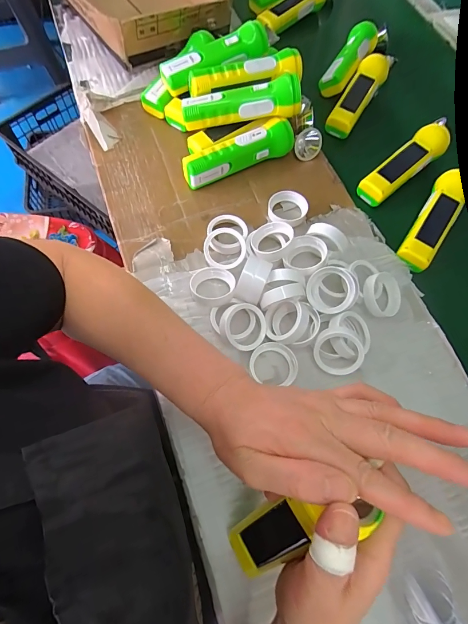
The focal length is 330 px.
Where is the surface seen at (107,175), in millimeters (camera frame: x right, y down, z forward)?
(-176, -191, 467)

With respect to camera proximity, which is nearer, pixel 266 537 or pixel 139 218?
pixel 266 537

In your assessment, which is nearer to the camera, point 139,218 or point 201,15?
point 139,218

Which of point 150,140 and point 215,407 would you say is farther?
point 150,140

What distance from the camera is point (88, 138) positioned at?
1.605 feet

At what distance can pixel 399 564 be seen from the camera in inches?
12.28

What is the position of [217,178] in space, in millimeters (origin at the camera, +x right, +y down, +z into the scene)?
(-23, -185, 465)

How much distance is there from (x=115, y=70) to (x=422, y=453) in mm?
657

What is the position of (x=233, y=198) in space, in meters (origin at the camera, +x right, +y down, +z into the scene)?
(-0.001, -0.159, 0.469)

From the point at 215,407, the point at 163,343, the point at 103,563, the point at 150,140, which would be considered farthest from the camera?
the point at 150,140

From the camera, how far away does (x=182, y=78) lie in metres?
0.459

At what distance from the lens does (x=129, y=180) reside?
46.8 cm

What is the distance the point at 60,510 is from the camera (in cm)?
16.9

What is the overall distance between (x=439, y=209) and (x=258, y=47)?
1.083ft

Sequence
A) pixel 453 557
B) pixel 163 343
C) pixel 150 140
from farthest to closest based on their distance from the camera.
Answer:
pixel 150 140 > pixel 453 557 > pixel 163 343

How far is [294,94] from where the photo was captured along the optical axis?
424 mm

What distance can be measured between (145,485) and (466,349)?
0.777 m

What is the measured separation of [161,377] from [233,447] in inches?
3.42

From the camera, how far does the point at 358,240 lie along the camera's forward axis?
0.438 metres

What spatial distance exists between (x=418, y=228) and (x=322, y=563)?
38.9 cm

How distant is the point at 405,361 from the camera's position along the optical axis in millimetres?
380

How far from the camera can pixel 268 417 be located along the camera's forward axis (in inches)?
8.46

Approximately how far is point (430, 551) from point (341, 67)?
0.630 m
